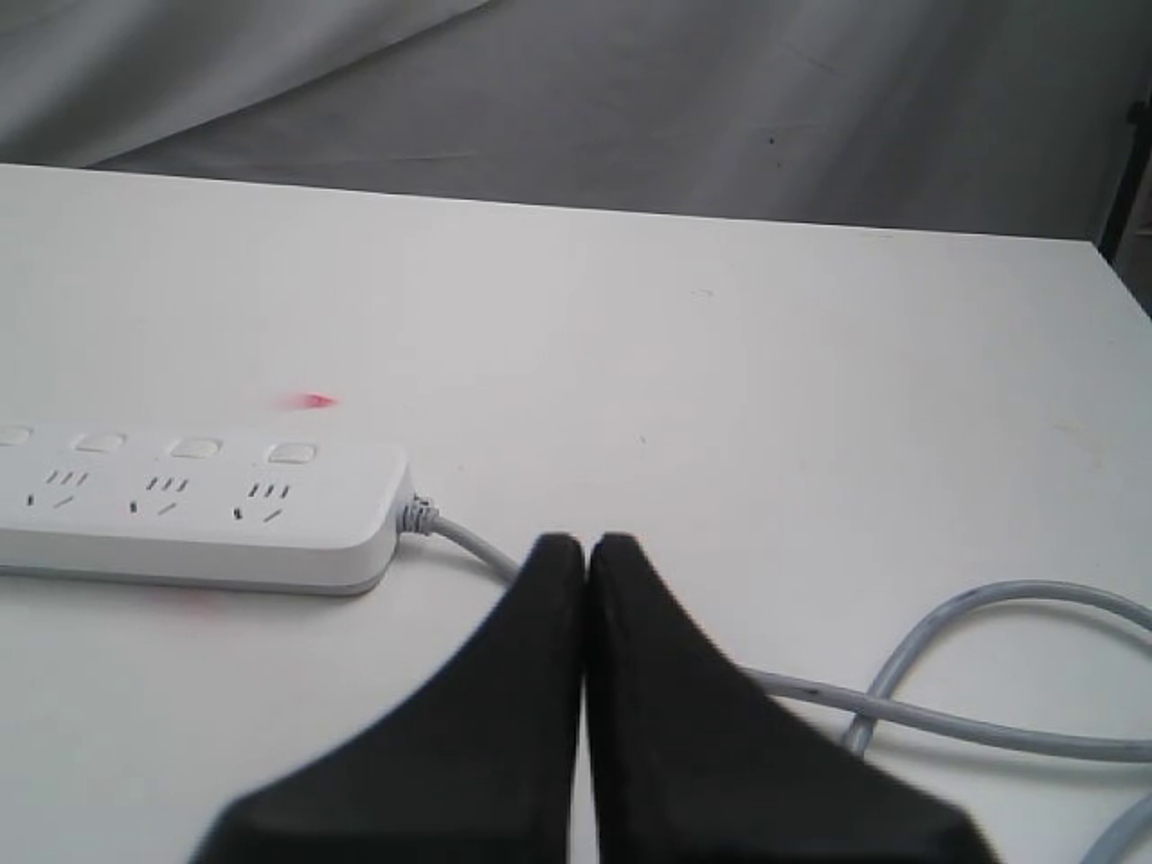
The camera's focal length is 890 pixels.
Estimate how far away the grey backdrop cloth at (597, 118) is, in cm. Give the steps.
Actual size ≈ 115.9 cm
Opposite edges: (222, 118), (1122, 118)
Apparent size = 1122 − 222 = 900 px
Depth = focal length × actual size / apparent size = 890 × 115.9 / 900 = 114.6 cm
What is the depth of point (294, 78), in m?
1.169
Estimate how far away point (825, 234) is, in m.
0.665
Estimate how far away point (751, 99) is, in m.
1.157
